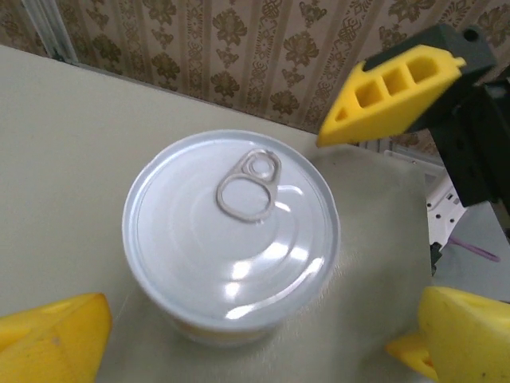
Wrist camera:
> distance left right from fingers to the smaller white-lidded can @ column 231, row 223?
1 cm left.
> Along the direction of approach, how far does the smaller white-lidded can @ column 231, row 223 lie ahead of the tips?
Approx. 2 cm.
